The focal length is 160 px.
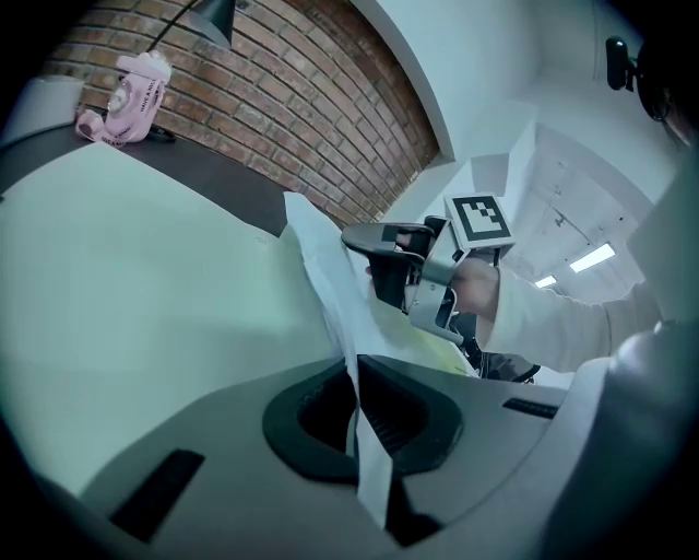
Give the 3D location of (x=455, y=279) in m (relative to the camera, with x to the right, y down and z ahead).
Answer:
(0.106, 0.002, 0.151)

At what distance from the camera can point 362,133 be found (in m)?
0.54

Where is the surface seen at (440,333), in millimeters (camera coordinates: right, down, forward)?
(91, 56, 151)

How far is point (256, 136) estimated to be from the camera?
389 mm

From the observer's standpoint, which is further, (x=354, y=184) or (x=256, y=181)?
(x=354, y=184)

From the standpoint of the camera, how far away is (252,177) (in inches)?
15.68

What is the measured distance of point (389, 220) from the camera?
910 mm

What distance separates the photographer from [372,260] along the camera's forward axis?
8.38 inches

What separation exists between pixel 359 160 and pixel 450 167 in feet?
1.68

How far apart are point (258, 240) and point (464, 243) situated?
23.4cm

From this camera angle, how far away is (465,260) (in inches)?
5.57

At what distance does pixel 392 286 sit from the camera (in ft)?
0.71

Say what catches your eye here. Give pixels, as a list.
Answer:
- thin ridge (318, 253)

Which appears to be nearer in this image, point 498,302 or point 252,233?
point 498,302

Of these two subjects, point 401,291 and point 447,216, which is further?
point 401,291

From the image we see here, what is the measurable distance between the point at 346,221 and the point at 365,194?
0.546 ft

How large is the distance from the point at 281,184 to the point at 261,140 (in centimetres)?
17.1

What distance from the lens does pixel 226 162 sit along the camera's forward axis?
0.35 metres
